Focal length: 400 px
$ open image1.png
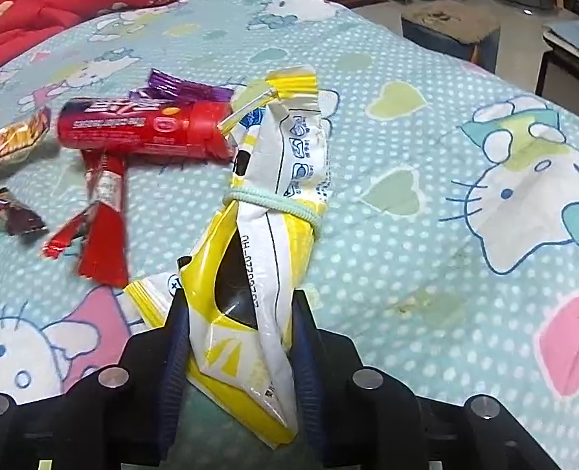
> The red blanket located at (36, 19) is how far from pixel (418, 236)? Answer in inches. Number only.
20.0
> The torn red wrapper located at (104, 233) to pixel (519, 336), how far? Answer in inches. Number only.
6.4
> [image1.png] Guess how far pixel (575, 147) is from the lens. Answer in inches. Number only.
6.5
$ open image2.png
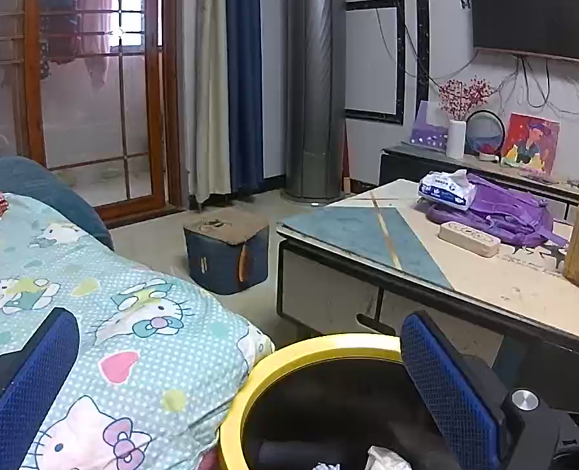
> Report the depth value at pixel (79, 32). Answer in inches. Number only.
66.5
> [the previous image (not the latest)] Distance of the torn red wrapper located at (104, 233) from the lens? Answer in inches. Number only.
6.1
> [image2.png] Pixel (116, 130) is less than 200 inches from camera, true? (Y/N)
Y.
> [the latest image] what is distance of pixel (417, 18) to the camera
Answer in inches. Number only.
81.0
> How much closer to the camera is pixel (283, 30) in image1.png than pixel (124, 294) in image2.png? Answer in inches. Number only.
3.9
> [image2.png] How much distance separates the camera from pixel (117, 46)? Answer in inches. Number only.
73.8
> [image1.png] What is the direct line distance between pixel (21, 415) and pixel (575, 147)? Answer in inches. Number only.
9.6
